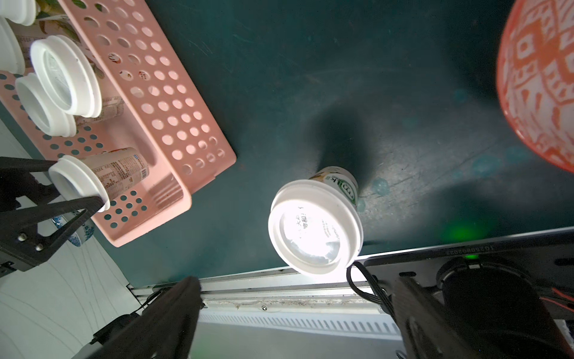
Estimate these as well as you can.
To be in line with the lid located at x=54, y=122, the fingertips should slide 11 in left.
The forward distance from the fingertips along the tool axis to the lid located at x=54, y=122 is 7 in.
Along the tool axis, the yogurt cup located at x=314, y=225 sits beyond the tool tip by 2 in.
In the camera picture, the jaws need to travel toward the lid located at x=54, y=122 by going up.
